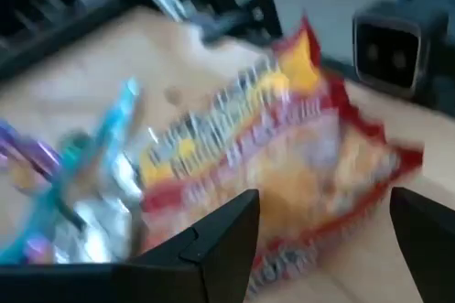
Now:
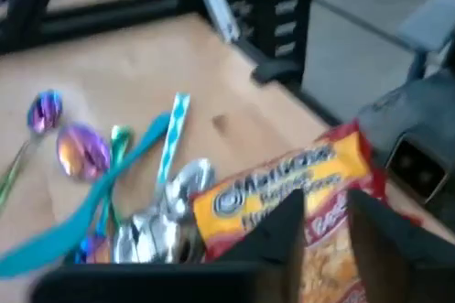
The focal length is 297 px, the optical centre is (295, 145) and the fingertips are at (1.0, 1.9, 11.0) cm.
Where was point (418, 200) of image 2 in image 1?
[404, 95]
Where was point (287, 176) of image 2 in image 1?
[226, 106]
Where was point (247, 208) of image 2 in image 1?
[180, 150]
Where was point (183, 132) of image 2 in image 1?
[135, 115]
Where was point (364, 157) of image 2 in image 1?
[316, 65]
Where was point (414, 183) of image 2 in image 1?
[390, 75]
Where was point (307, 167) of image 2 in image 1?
[248, 91]
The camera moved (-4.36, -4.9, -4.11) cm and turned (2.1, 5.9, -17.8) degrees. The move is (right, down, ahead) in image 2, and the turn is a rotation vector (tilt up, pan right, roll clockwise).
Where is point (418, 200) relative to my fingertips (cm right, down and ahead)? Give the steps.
In image 1: (404, 95)
Lens distortion: small
Without the rotation = (404, 95) rotated by (-2.1, -5.9, 17.8) degrees = (379, 137)
Disparity in y = 137 − 200 = -63 px
Pixels from centre = 137 − 145 = -8 px
Depth = (focal length × move down − pixels from centre × move ahead) / disparity = (297 × (-4.9) − (-8) × (-4.11)) / (-63) = (-1455.3 − 32.88) / (-63) = -1488.18 / (-63) = 23.6 cm
Right of the camera = (x − centre x) × depth / focal length = (418 − 295) × 23.6 / 297 = 9.8 cm
Down from the camera = (y − centre y) × depth / focal length = (200 − 145) × 23.6 / 297 = 4.4 cm
From the fingertips = (right, down, depth) − fingertips = (9.8, 4.4, 23.6) − (1.0, 1.9, 11.0) = (8.8, 2.5, 12.6) cm
Between the fingers? no
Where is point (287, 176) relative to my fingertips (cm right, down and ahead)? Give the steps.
In image 1: (226, 106)
Lens distortion: small
Without the rotation = (226, 106) rotated by (-2.1, -5.9, 17.8) degrees = (208, 92)
Disparity in y = 92 − 176 = -84 px
Pixels from centre = 92 − 145 = -53 px
Depth = (focal length × move down − pixels from centre × move ahead) / disparity = (297 × (-4.9) − (-53) × (-4.11)) / (-84) = (-1455.3 − 217.83) / (-84) = -1673.13 / (-84) = 19.9 cm
Right of the camera = (x − centre x) × depth / focal length = (287 − 295) × 19.9 / 297 = -0.5 cm
Down from the camera = (y − centre y) × depth / focal length = (176 − 145) × 19.9 / 297 = 2.1 cm
From the fingertips = (right, down, depth) − fingertips = (-0.5, 2.1, 19.9) − (1.0, 1.9, 11.0) = (-1.5, 0.2, 8.9) cm
Between the fingers? no
